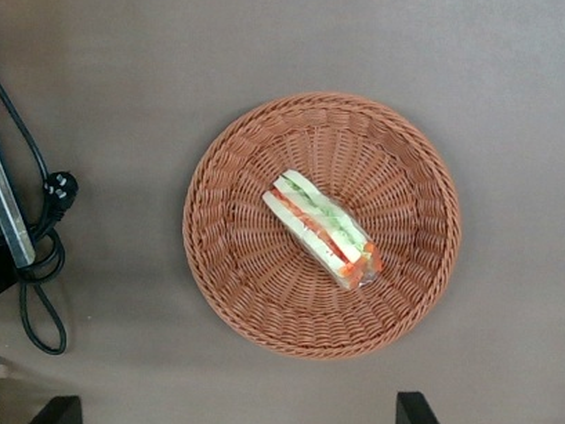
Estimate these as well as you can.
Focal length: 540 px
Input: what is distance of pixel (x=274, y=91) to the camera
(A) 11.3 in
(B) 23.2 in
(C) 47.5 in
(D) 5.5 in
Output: (B) 23.2 in
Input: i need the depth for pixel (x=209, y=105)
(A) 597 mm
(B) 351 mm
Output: (A) 597 mm
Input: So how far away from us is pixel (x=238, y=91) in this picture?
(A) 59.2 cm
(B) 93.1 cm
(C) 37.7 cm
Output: (A) 59.2 cm
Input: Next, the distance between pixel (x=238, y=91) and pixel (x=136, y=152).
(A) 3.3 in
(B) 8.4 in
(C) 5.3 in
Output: (C) 5.3 in
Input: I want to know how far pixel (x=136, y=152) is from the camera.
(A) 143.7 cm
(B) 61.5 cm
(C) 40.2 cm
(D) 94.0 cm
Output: (B) 61.5 cm
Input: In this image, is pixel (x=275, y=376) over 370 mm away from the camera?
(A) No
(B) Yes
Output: (B) Yes
